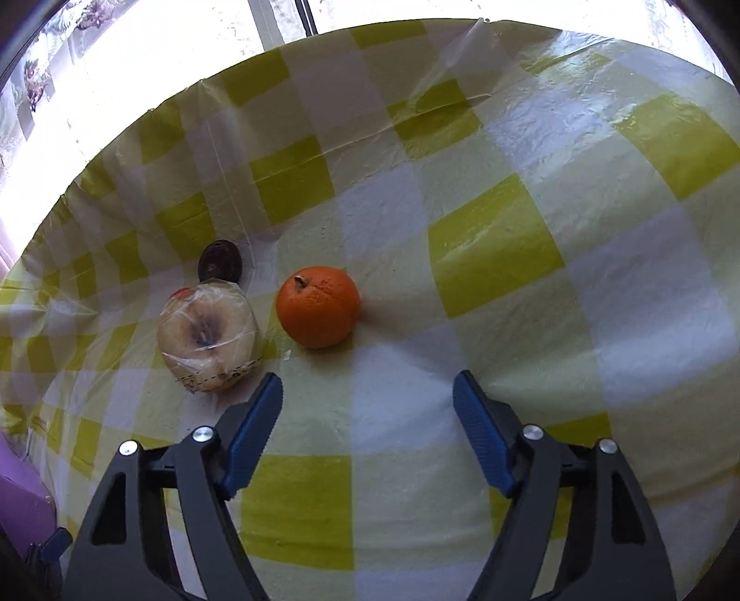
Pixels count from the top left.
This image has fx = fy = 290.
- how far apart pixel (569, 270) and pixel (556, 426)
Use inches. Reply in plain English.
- 2.2 in or so.
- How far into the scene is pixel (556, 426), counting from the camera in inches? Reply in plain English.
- 3.2 in.
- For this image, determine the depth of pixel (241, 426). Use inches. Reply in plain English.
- It's about 3.1 in away.
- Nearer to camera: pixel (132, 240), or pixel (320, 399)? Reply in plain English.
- That would be pixel (320, 399).
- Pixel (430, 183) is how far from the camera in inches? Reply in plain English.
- Somewhere near 6.0 in.
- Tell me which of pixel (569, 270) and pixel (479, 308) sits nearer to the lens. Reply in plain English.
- Pixel (569, 270) is nearer the lens.
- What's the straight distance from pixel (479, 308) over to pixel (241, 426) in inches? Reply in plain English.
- Roughly 3.8 in in a straight line.
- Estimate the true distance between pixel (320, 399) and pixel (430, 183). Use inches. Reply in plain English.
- Straight line: 5.2 in.
